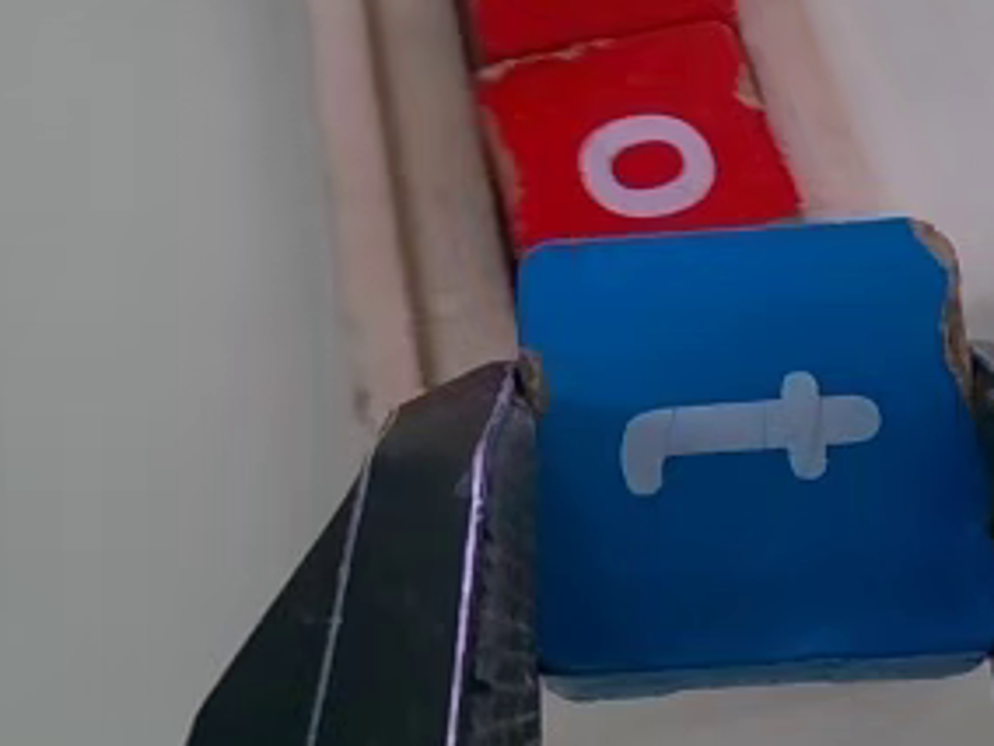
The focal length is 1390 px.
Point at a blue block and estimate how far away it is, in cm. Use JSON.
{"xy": [761, 467], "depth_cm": 9.2}
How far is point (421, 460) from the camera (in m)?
0.082
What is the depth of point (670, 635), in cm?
8.8
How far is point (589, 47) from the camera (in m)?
0.157
